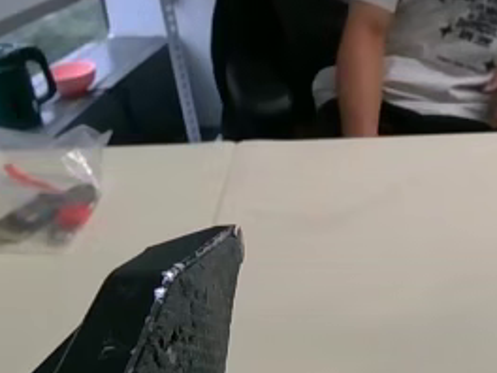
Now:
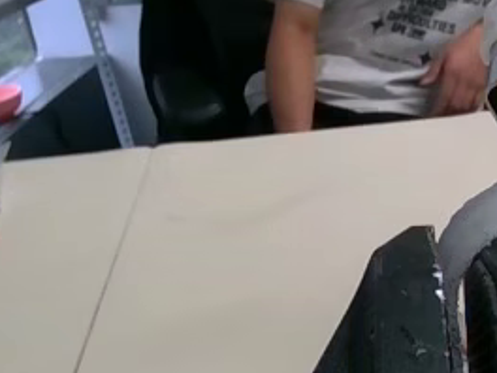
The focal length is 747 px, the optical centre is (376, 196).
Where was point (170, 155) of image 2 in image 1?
[253, 151]
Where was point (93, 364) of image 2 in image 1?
hidden
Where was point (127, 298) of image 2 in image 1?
hidden
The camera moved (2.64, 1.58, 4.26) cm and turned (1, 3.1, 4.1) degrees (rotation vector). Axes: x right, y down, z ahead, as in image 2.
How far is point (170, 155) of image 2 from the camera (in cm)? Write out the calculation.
In image 1: (253, 151)
Lens distortion: small
Corrected for the turn = (253, 151) rotated by (-1, -3.1, -4.1) degrees = (209, 174)
Shift in x = 209 − 170 = 39 px
Pixels from centre = 209 − 376 = -167 px
Depth = (focal length × move right − pixels from centre × move ahead) ÷ shift = (747 × 2.64 − (-167) × 4.26) ÷ 39 = (1972.08 − (-711.42)) ÷ 39 = 2683.5 ÷ 39 = 68.8 cm
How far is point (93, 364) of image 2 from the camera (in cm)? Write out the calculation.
In image 1: hidden, so can't triangulate
Estimated depth ≈ 43.1 cm
